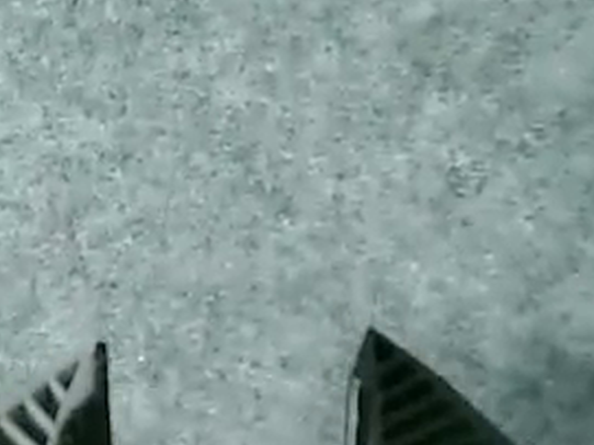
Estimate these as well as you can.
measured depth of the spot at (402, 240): 0.17 m
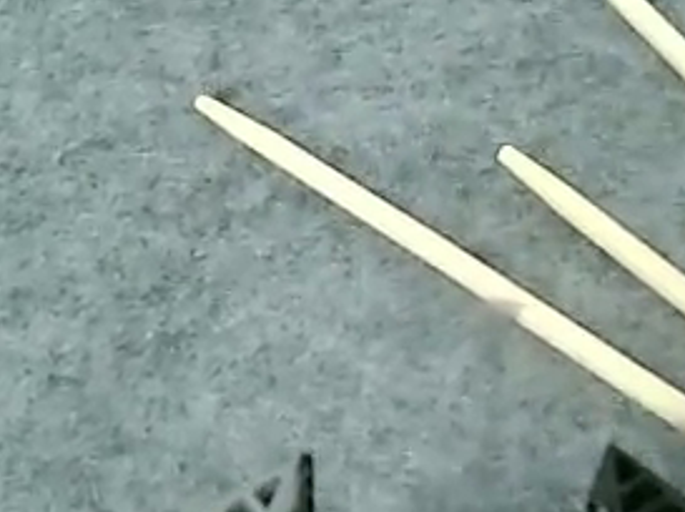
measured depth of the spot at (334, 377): 0.21 m
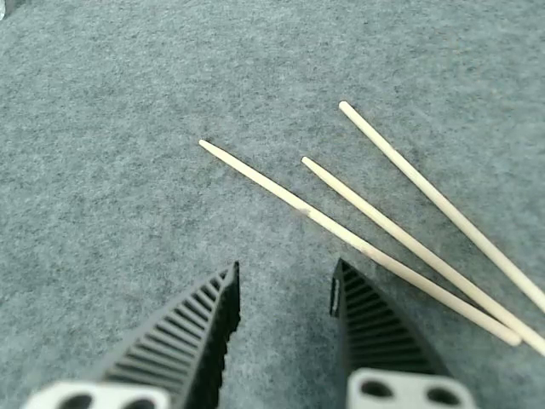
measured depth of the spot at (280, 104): 0.25 m
